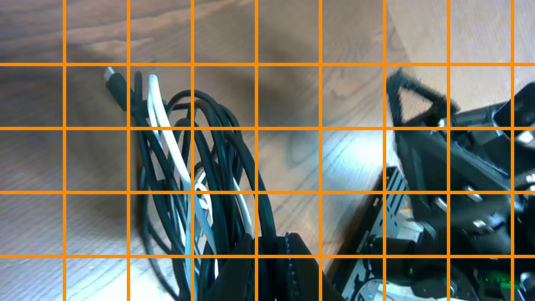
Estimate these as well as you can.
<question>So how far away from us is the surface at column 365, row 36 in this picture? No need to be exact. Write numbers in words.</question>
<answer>sixty centimetres</answer>
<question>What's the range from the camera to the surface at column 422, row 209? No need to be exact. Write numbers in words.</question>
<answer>twenty centimetres</answer>
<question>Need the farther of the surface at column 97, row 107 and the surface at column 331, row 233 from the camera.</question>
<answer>the surface at column 331, row 233</answer>
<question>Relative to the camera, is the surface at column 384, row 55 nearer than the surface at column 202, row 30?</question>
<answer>no</answer>
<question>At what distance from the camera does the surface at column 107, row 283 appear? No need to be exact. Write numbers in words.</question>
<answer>twenty-two centimetres</answer>
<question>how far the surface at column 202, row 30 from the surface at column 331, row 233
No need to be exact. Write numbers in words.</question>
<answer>thirty-three centimetres</answer>
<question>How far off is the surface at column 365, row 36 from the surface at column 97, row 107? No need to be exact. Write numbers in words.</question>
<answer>fifty-six centimetres</answer>
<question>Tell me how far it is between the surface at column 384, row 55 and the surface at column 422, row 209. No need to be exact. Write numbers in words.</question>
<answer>fifty-four centimetres</answer>
